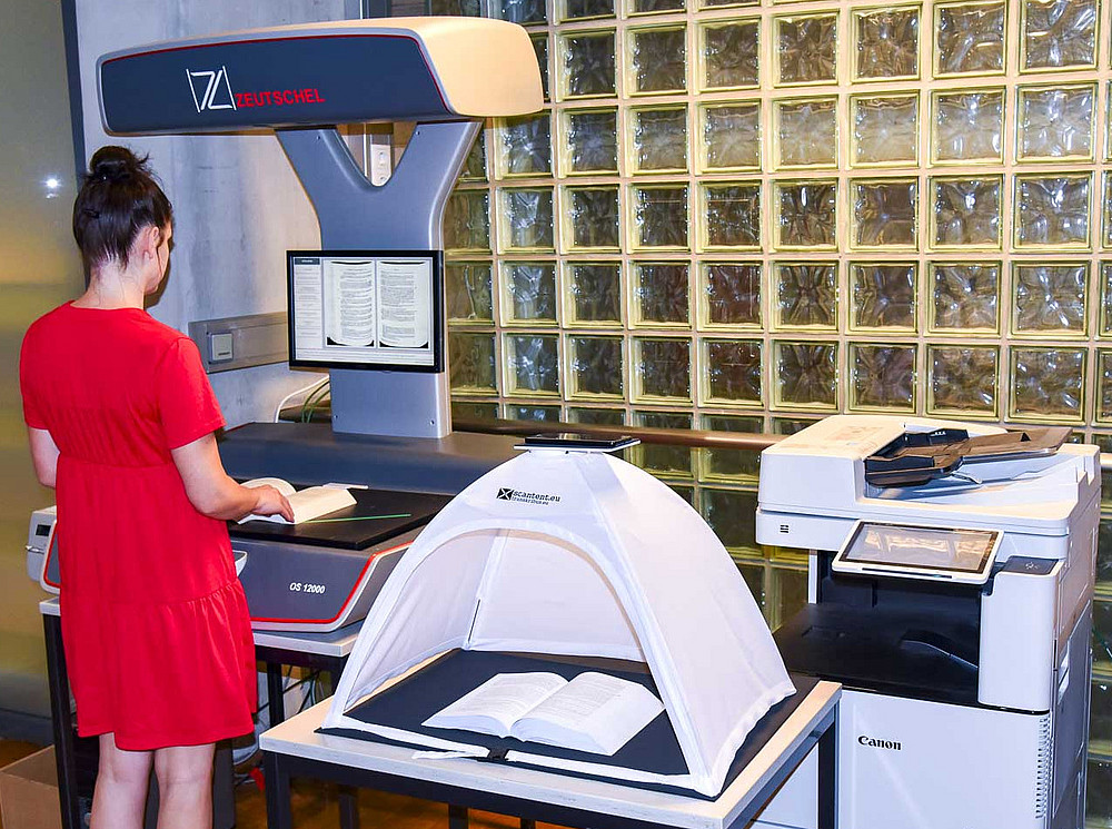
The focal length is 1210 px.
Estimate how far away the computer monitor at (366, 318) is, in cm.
269.5
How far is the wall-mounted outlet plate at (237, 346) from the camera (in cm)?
314.1
